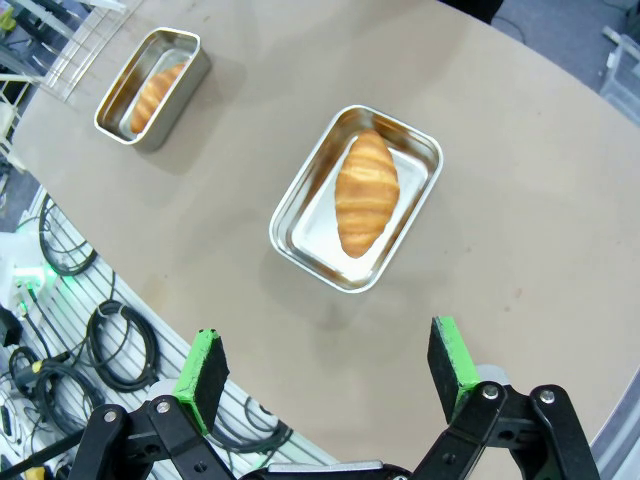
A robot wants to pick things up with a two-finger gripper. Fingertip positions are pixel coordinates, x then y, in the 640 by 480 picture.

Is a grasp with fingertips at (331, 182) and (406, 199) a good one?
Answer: Yes

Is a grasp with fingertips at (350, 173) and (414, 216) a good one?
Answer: No

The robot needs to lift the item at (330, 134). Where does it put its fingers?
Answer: [[332, 177], [400, 216]]

